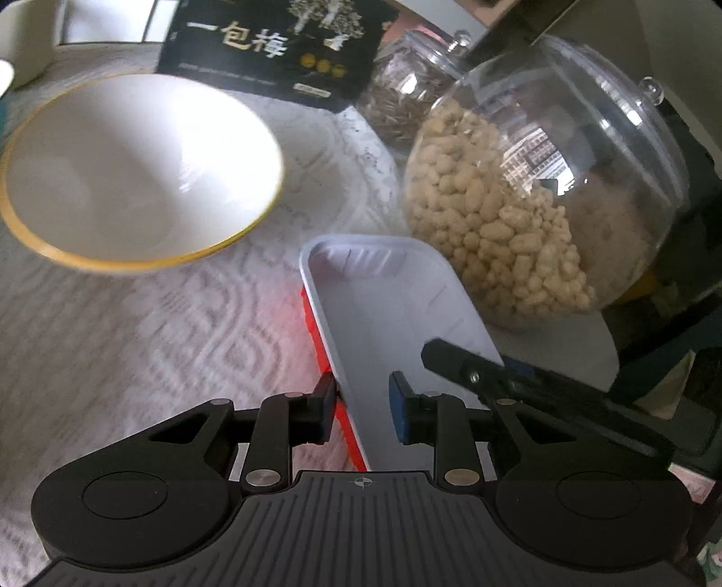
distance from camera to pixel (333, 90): 0.342 meters
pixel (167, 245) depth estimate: 0.173 meters
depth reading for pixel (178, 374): 0.147 meters
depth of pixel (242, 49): 0.256 meters
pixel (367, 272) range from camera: 0.231 meters
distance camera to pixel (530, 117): 0.225 meters
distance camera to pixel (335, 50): 0.302 meters
